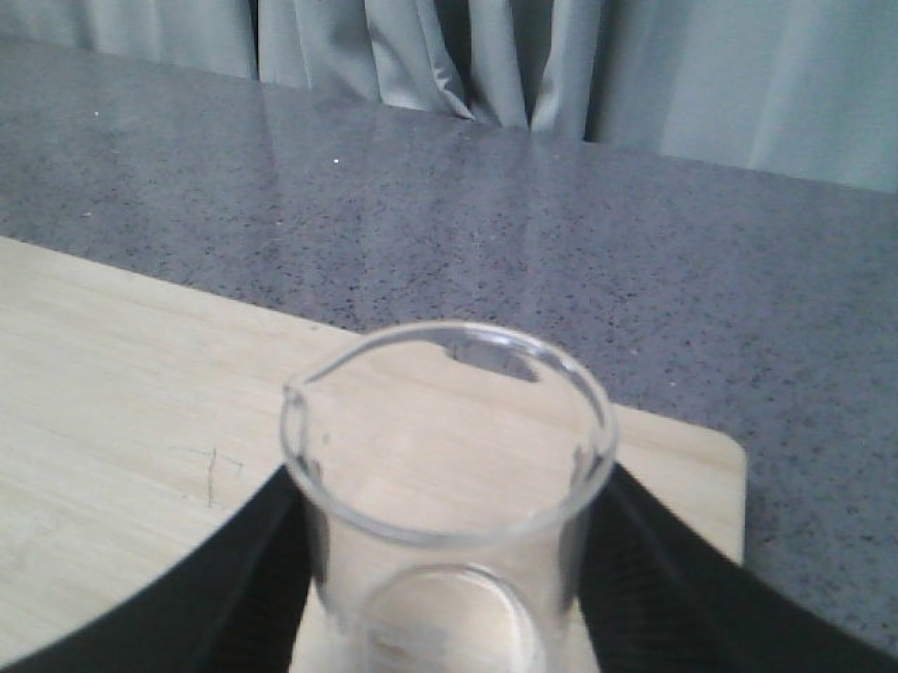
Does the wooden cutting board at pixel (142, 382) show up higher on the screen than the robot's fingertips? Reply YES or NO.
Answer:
YES
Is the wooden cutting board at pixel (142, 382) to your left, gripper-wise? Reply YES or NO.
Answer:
YES
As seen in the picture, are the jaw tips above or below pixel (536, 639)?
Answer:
above
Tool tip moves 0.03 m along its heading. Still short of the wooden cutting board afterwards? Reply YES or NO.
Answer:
YES
